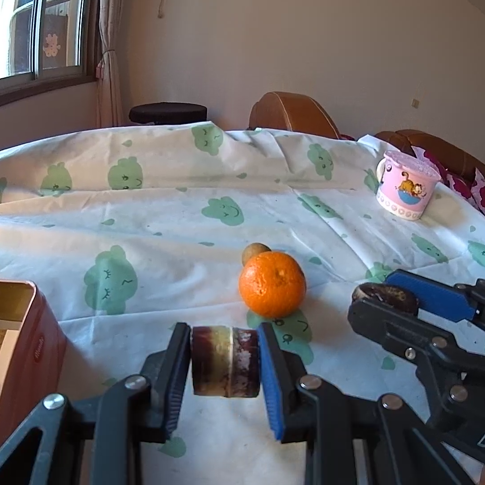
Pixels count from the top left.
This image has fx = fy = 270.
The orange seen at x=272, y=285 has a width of 4.6 centimetres.
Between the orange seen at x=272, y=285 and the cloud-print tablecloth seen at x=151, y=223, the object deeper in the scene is the cloud-print tablecloth.
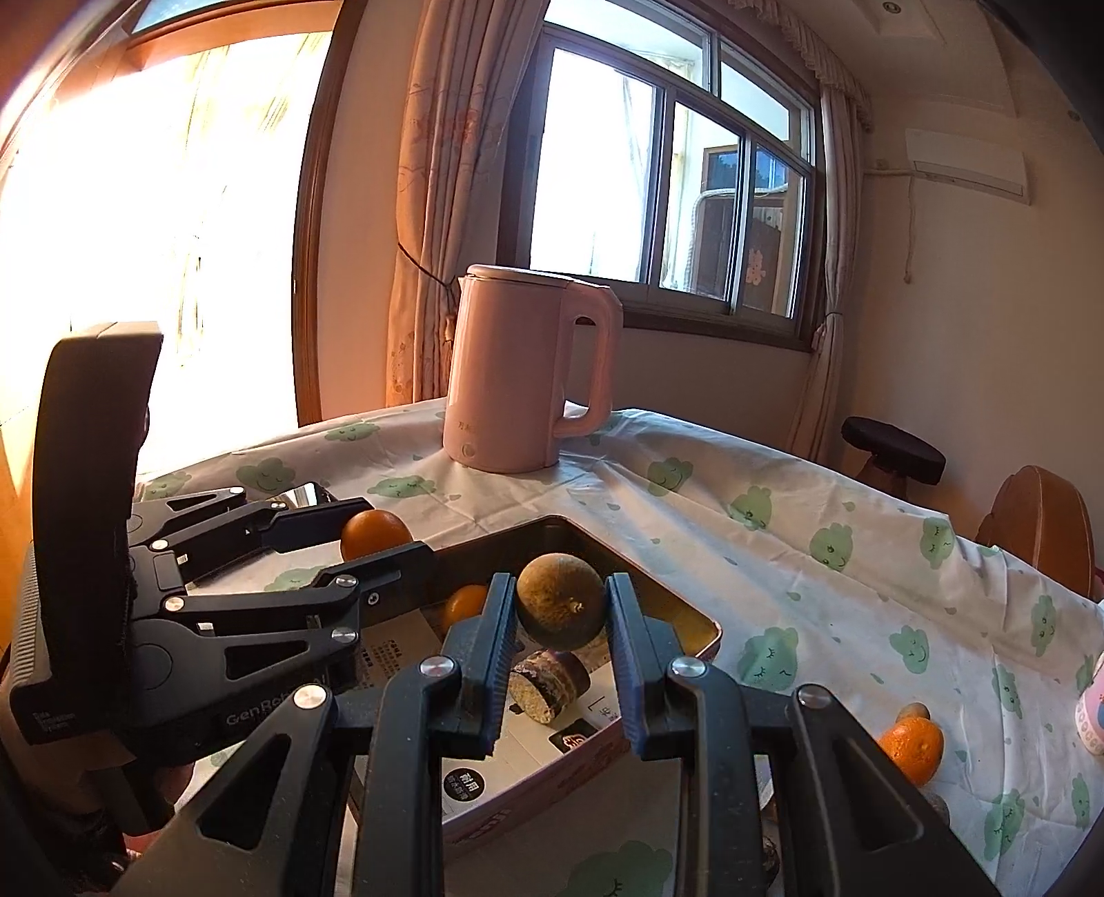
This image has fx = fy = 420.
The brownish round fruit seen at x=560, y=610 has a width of 2.4 centimetres.
